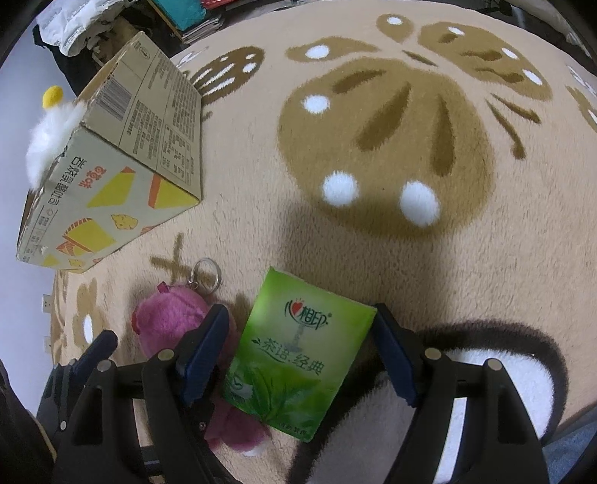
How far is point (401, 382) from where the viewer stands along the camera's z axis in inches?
2.70

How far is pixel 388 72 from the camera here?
0.475ft

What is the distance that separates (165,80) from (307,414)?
0.248 meters

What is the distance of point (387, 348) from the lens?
85mm

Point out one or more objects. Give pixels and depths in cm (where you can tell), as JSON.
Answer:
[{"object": "green tissue pack", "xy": [296, 355], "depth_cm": 9.1}, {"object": "rug", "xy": [375, 146], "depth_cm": 13.4}, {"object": "white jacket", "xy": [72, 21]}]

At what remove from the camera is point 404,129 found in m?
0.130

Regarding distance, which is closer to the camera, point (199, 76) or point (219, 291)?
point (219, 291)

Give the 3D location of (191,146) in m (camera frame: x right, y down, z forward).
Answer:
(-0.087, -0.079, 0.166)

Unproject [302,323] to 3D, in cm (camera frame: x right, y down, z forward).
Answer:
(0.2, 3.4, 9.4)

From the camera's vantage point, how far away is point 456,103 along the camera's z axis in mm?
121

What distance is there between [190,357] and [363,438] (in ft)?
0.340

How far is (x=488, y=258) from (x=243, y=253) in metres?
0.146

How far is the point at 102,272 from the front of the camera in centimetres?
19.5

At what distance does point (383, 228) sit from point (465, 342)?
79 millimetres

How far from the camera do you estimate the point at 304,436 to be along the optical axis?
0.080 metres

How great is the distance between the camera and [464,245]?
0.341 feet

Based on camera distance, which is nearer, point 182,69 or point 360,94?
point 360,94
